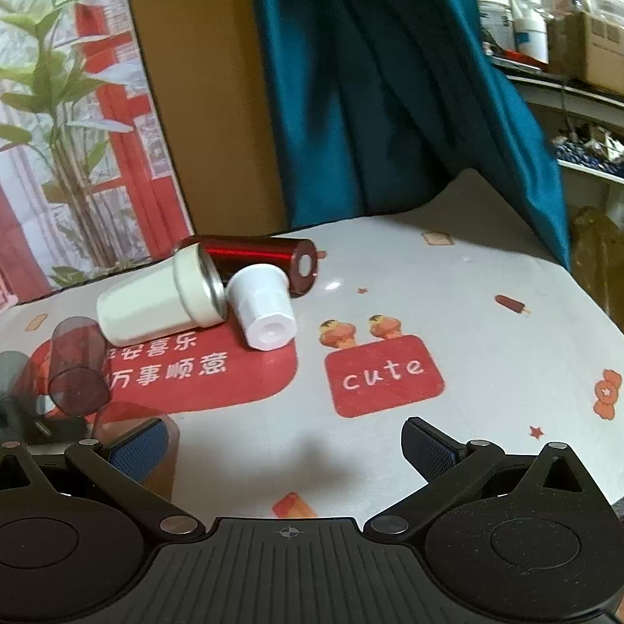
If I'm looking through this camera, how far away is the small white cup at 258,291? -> approximately 332 mm
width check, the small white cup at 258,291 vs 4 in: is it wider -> nope
